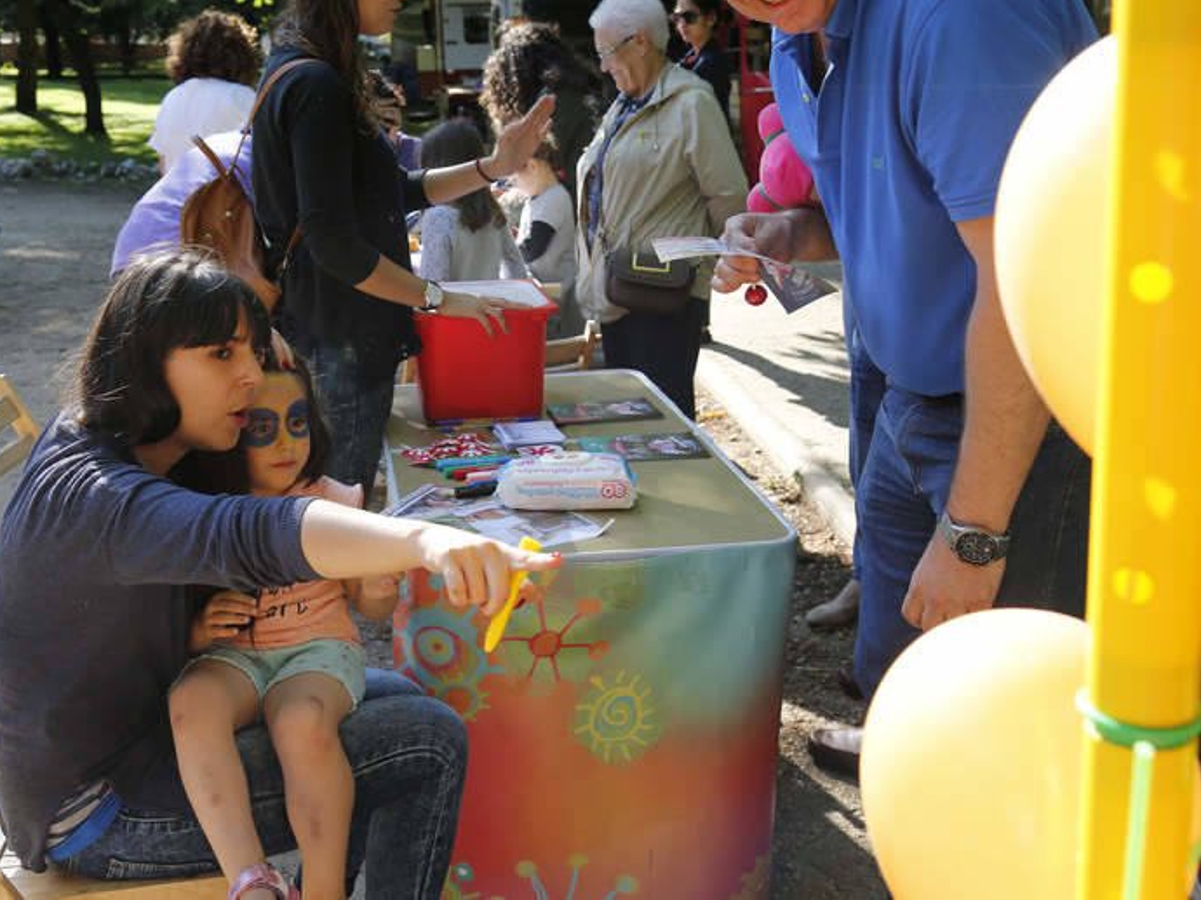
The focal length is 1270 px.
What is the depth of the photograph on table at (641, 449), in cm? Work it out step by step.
Edge pixels: (581, 450), (704, 445)
True size ≈ 26.1 cm
Size in the image = √((704 - 581)² + (450 - 445)²) = 123 px
Distance = focal length × true size / size in the image = 1270 × 26.1 / 123 = 269.5 cm
